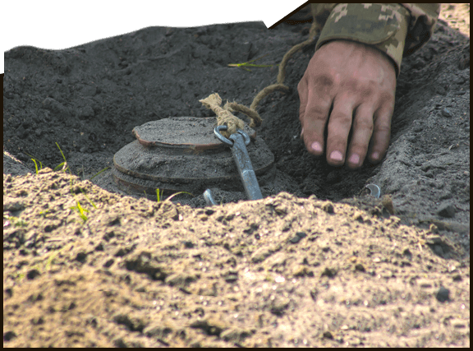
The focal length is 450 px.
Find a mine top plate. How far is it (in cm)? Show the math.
Position in the image: (183, 133)
Edge pixels: (132, 131), (255, 133)
Size in the image = sqrt((255 - 132)^2 + (133 - 131)^2) = 123 px
Physical size ≈ 17.2 cm
Distance = focal length * physical size / size in the image = 450 * 17.2 / 123 = 62.9 cm
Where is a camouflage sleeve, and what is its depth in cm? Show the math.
Position in the image: (378, 26)
Edge pixels: (314, 20), (432, 30)
Size in the image = sqrt((432 - 314)^2 + (30 - 20)^2) = 118 px
Physical size ≈ 17.3 cm
Distance = focal length * physical size / size in the image = 450 * 17.3 / 118 = 66.0 cm
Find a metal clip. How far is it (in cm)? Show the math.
Position in the image: (240, 162)
Edge pixels: (226, 126), (250, 199)
Size in the image = sqrt((250 - 226)^2 + (199 - 126)^2) = 77 px
Physical size ≈ 9.7 cm
Distance = focal length * physical size / size in the image = 450 * 9.7 / 77 = 56.7 cm
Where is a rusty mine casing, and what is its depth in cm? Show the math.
Position in the image: (185, 158)
Edge pixels: (113, 159), (273, 156)
Size in the image = sqrt((273 - 113)^2 + (159 - 156)^2) = 160 px
Physical size ≈ 20.9 cm
Distance = focal length * physical size / size in the image = 450 * 20.9 / 160 = 58.8 cm
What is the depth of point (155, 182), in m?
0.57
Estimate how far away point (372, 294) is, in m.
0.36
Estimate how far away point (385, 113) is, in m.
0.61
